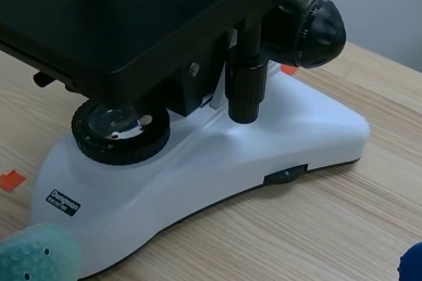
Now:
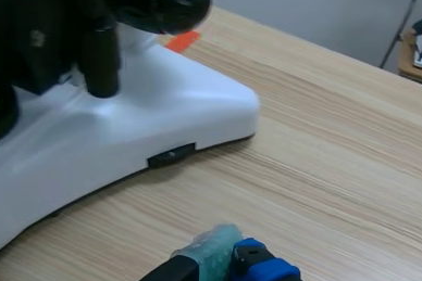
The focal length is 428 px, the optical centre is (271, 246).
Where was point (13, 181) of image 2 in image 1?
[160, 192]
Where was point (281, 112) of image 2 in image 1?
[383, 137]
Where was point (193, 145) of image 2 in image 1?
[305, 166]
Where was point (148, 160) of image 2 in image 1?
[265, 177]
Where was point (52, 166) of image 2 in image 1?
[191, 180]
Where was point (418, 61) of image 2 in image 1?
out of view
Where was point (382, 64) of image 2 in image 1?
out of view
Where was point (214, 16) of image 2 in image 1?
hidden
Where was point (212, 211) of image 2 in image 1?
[319, 229]
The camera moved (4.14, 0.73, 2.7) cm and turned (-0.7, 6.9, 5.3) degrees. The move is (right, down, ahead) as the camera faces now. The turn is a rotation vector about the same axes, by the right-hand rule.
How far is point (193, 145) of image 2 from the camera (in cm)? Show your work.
Match in image 1: (305, 166)
Lens distortion: small
With the camera's turn undone = (305, 166) rotated by (0.7, -6.9, -5.3) degrees = (246, 160)
Parallax in x = 246 - 193 = 53 px
Pixels from centre = 246 - 271 = -25 px
Depth = (focal length × move right - pixels from centre × move ahead) / parallax = (428 × 4.14 - (-25) × 2.7) / 53 = (1771.92 - (-67.5)) / 53 = 1839.42 / 53 = 34.7 cm
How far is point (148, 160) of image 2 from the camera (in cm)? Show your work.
Match in image 1: (265, 177)
Lens distortion: small
With the camera's turn undone = (265, 177) rotated by (0.7, -6.9, -5.3) degrees = (206, 174)
Parallax in x = 206 - 148 = 58 px
Pixels from centre = 206 - 271 = -65 px
Depth = (focal length × move right - pixels from centre × move ahead) / parallax = (428 × 4.14 - (-65) × 2.7) / 58 = (1771.92 - (-175.5)) / 58 = 1947.42 / 58 = 33.6 cm
